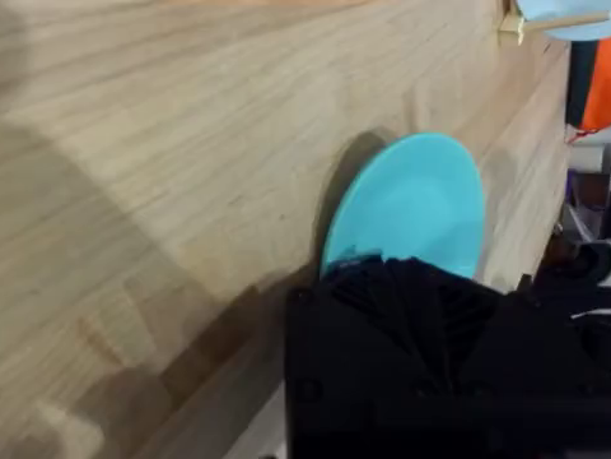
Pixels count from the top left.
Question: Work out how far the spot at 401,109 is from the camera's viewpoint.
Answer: 24.1 cm.

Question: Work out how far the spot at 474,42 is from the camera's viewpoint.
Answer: 32.9 cm.

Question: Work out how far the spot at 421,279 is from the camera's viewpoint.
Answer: 17.5 cm.

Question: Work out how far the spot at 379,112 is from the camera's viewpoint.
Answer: 22.1 cm.

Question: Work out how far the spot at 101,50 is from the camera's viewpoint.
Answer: 10.0 cm.

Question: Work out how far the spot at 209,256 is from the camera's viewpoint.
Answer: 13.7 cm.

